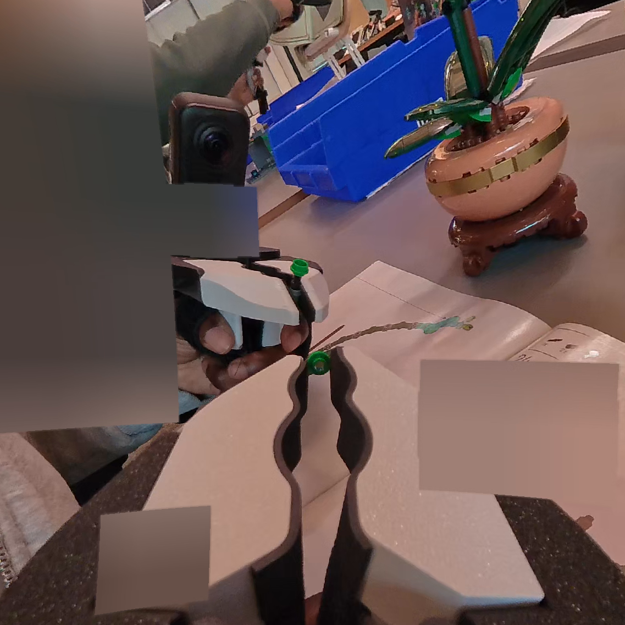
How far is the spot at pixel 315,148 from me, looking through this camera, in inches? Roughly 28.6 in from the viewpoint.
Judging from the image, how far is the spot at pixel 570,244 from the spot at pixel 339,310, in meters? Straight line: 0.163 m.
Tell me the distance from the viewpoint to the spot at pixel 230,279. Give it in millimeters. The camera is 205 mm from the spot at pixel 230,279.
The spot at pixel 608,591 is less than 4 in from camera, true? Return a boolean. True
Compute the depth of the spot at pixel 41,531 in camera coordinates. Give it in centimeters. 19.6 cm or so.
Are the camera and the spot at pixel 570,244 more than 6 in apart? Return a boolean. True
